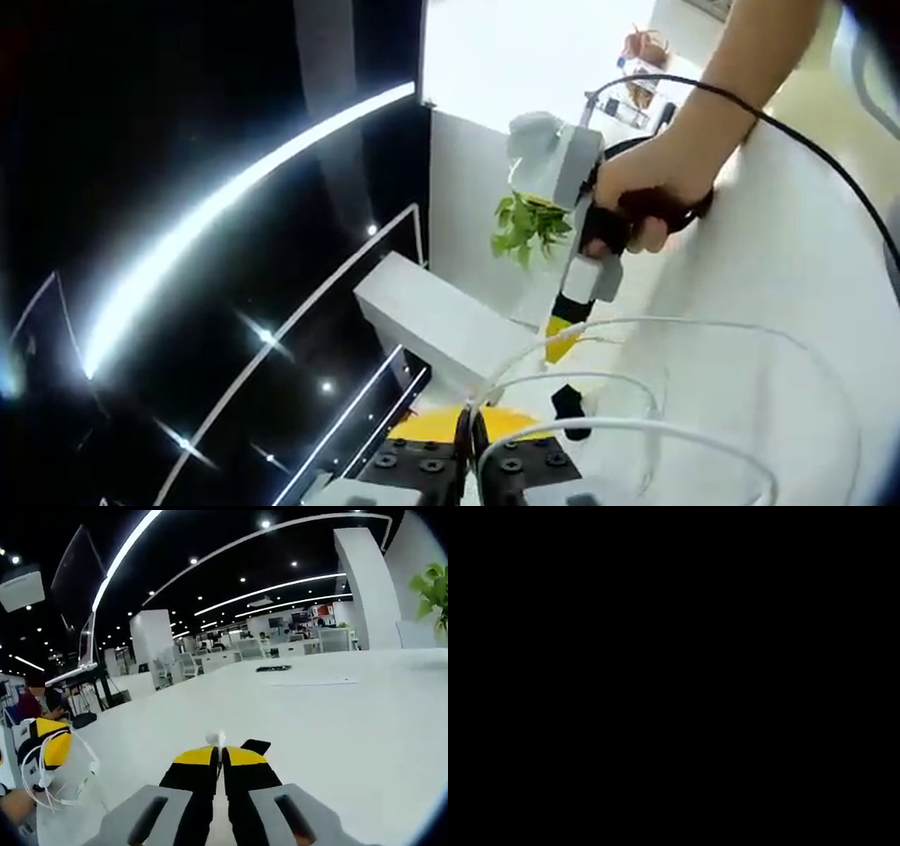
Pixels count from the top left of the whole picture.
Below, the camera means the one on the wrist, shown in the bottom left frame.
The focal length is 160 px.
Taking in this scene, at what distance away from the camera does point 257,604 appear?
4883mm

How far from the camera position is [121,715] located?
0.422 metres

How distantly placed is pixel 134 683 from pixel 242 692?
6.151ft

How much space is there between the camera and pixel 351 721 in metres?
0.181

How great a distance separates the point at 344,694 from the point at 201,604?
18.001 ft

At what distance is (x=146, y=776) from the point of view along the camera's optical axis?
6.40 inches

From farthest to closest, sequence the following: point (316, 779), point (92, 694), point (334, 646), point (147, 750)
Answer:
point (334, 646) → point (92, 694) → point (147, 750) → point (316, 779)

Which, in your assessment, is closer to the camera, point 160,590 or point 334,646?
point 334,646

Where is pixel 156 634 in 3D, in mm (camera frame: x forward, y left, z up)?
(4458, 1995, 1287)

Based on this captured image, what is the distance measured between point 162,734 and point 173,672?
3.701 meters

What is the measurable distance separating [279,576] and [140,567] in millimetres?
3560

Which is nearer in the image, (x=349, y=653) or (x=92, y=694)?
(x=349, y=653)

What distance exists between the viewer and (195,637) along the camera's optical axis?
520.0cm

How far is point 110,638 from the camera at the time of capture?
15.048 feet

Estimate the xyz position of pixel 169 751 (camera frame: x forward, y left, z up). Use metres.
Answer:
(0.218, 0.080, -0.110)

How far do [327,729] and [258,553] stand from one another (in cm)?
374.6

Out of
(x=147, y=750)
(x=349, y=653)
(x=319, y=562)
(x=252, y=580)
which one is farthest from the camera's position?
(x=252, y=580)

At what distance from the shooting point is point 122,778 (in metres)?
0.156

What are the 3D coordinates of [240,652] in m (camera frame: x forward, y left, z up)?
(2.620, -0.275, 0.400)

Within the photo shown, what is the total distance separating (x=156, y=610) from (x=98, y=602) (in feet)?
7.282

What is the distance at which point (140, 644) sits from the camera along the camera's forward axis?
4384mm

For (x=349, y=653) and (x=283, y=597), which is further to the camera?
(x=283, y=597)

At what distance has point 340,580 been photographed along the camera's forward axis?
3383 mm
